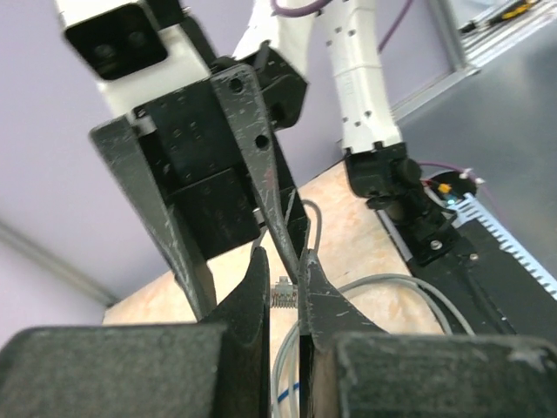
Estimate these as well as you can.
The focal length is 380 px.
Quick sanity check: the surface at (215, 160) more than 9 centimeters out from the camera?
yes
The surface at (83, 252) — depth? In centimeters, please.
Close to 92.6 centimeters.
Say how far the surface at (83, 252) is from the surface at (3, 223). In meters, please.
About 0.177 meters.
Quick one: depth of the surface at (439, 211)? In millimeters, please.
Roughly 532 millimeters from the viewpoint.
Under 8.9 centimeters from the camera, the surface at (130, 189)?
no
